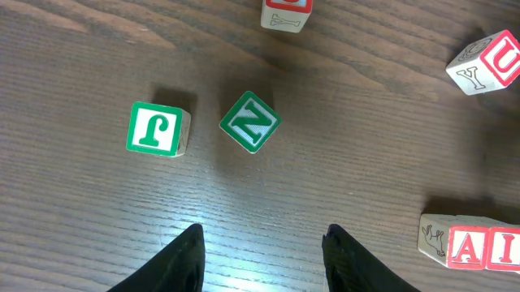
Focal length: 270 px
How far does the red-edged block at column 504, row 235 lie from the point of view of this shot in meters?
The scene depth at the red-edged block at column 504, row 235 is 0.183 metres.
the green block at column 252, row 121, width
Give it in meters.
The green block at column 252, row 121 is roughly 0.029 metres across.
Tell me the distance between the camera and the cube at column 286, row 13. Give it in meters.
Looking through the camera, the cube at column 286, row 13 is about 0.168 metres away.
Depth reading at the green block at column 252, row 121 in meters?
By my estimate, the green block at column 252, row 121 is 0.164 metres from the camera.
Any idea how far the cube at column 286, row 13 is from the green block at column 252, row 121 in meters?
distance from the cube at column 286, row 13 to the green block at column 252, row 121 is roughly 0.073 metres
